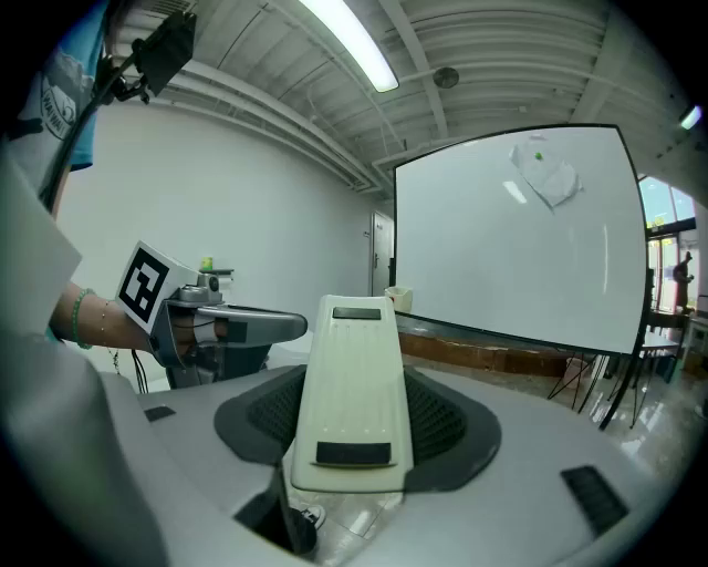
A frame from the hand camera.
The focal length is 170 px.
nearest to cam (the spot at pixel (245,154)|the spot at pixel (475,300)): The spot at pixel (475,300)
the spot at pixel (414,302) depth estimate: 0.88 m
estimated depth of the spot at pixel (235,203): 1.31 m
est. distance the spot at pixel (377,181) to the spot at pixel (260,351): 3.01 m
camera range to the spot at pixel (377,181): 2.53 m
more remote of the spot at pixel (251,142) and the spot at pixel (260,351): The spot at pixel (251,142)
